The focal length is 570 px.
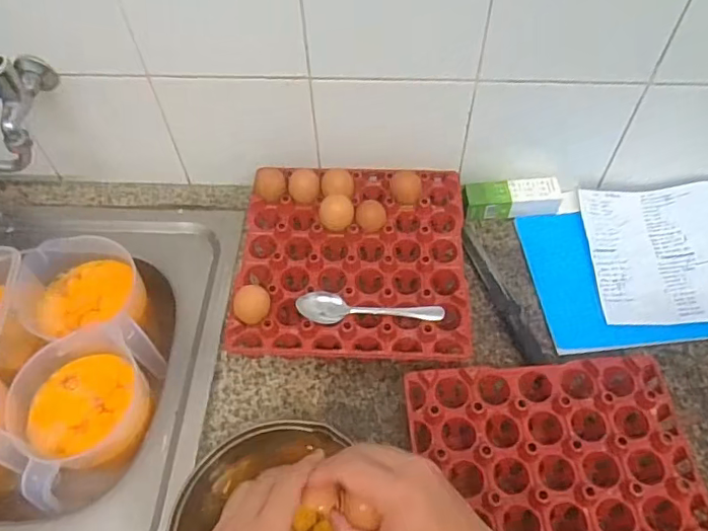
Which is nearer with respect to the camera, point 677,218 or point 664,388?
point 664,388

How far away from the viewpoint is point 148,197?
34.44 inches

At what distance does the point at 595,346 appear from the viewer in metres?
0.709

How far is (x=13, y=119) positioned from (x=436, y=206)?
1.759 ft

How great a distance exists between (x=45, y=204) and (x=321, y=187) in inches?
17.22

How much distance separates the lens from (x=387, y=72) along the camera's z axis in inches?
28.80

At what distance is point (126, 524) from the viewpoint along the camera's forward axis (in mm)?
637

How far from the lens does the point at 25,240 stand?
0.855m

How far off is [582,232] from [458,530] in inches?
19.41

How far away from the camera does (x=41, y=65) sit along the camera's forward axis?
2.363ft

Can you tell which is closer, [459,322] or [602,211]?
[459,322]

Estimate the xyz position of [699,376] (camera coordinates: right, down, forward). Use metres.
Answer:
(0.412, 0.133, 0.684)

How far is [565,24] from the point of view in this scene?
61.6 cm

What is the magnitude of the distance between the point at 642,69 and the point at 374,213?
0.355 metres

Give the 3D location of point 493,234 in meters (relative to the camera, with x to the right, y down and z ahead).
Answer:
(0.198, -0.044, 0.814)

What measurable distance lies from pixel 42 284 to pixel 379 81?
1.764 feet

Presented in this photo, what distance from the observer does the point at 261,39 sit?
714 mm

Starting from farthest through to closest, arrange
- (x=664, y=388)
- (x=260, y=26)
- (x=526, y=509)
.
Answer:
(x=260, y=26) → (x=664, y=388) → (x=526, y=509)

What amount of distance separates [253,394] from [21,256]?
0.371 m

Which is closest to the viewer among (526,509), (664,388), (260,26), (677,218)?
(526,509)

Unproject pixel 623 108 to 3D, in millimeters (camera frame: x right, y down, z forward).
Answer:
(334, -194, 710)

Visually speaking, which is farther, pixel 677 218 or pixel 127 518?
pixel 677 218

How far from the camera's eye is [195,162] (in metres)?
0.851
